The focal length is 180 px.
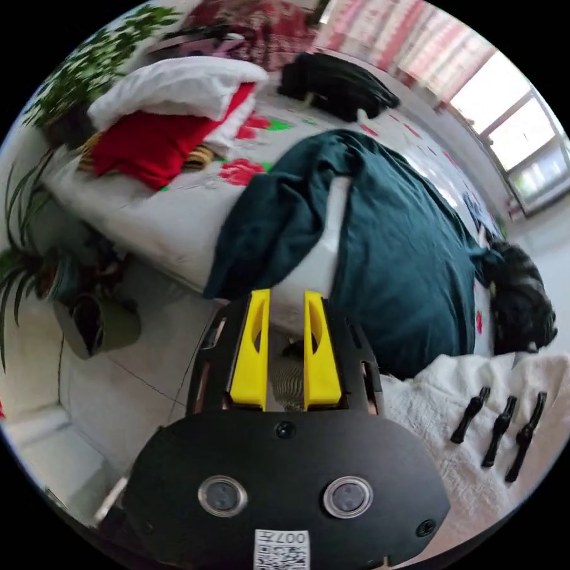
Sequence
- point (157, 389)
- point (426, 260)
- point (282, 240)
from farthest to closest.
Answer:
point (157, 389), point (426, 260), point (282, 240)

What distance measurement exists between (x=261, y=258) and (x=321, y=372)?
193mm

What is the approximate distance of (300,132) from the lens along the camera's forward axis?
366 millimetres

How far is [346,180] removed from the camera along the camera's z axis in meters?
0.349

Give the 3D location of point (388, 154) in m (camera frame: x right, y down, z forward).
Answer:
(0.328, -0.425, 0.424)

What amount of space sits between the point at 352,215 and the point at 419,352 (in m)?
0.301

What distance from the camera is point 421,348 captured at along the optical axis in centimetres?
27.7

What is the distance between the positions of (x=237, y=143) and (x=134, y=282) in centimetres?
116.0

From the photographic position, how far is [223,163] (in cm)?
28.3

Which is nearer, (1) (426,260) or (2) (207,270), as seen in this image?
(2) (207,270)

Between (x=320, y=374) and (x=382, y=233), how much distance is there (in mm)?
340

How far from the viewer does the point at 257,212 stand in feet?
0.810

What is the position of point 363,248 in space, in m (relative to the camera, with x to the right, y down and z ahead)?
(0.138, -0.065, 0.293)

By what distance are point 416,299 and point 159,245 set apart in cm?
47.0

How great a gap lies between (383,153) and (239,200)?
50.4 cm

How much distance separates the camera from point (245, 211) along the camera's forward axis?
0.803 ft

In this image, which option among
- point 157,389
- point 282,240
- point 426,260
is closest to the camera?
point 282,240

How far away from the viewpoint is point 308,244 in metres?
0.254

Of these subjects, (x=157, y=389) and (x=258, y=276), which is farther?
(x=157, y=389)

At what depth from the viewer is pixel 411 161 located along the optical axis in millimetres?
525

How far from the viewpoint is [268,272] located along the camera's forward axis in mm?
238

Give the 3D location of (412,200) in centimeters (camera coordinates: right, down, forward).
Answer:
(33.1, -22.5, 36.4)

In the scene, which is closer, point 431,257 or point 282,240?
point 282,240
